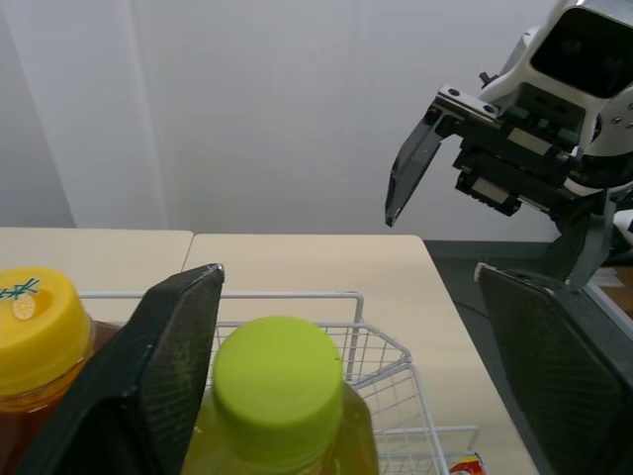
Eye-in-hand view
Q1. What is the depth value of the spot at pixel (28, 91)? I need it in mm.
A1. Approximately 672 millimetres

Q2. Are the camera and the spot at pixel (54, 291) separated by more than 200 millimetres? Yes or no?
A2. No

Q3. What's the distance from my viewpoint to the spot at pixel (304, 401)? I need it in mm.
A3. Approximately 82 millimetres

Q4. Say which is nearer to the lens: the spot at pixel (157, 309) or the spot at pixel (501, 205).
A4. The spot at pixel (157, 309)

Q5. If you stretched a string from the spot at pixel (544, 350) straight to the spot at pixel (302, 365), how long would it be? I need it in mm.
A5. Approximately 49 millimetres

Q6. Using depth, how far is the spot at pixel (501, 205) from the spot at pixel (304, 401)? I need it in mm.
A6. Approximately 174 millimetres

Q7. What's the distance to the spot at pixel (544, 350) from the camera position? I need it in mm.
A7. Approximately 71 millimetres

